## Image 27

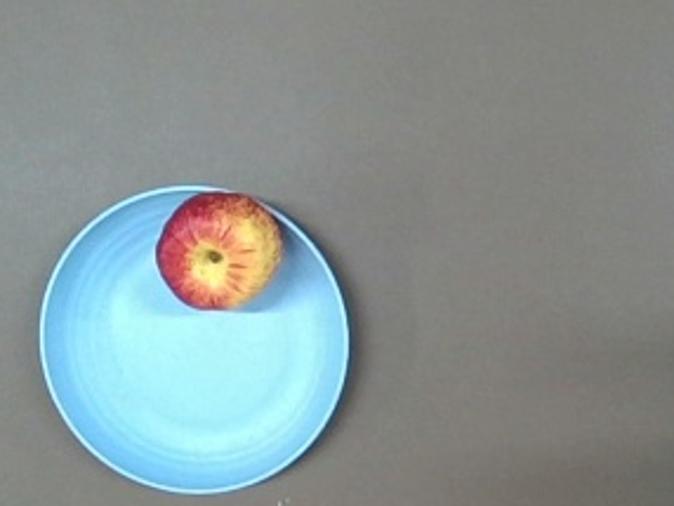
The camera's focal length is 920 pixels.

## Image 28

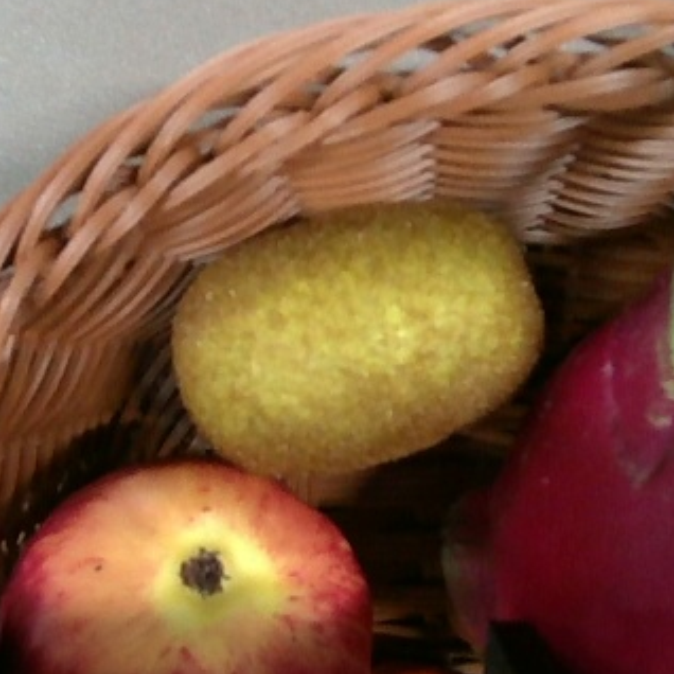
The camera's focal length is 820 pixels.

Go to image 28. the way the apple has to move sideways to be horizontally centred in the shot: right.
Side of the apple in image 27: left.
